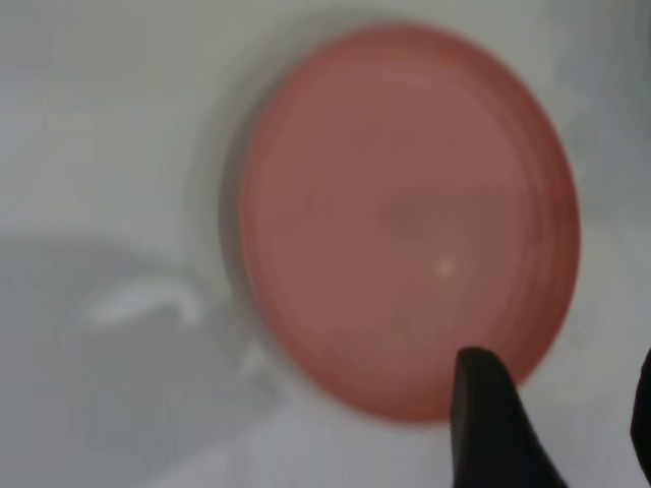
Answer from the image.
The picture puts the point at <595, 99> at a depth of 41.2cm.
Straight-line distance, the point at <578, 346> to the point at <27, 95>: 33.3cm.
The point at <432, 39> appears at a camera distance of 35.3cm.
The point at <131, 416> and the point at <416, 280> are 16.2cm apart.
Of the two, the point at <578, 346> and the point at <27, 95>, the farther is the point at <578, 346>.
The distance from the camera to the point at <131, 416> is 28.2cm.
Relative to the camera, the point at <416, 280> sits at a depth of 34.7cm.
The segment joining the point at <552, 299> and the point at <595, 99> has a length of 14.1cm.
